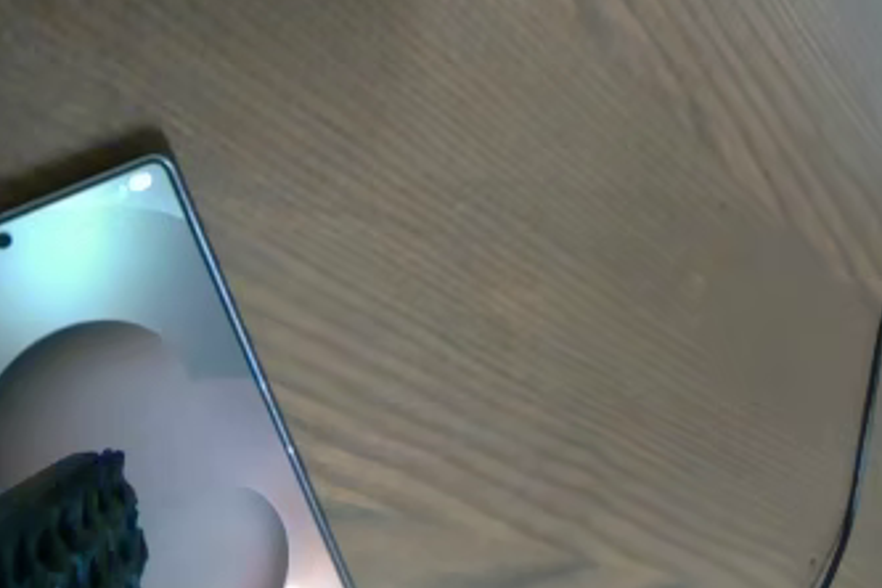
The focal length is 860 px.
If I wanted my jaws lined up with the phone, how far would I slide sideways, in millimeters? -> Left: 110 millimetres.
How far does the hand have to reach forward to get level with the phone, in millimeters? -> About 82 millimetres.
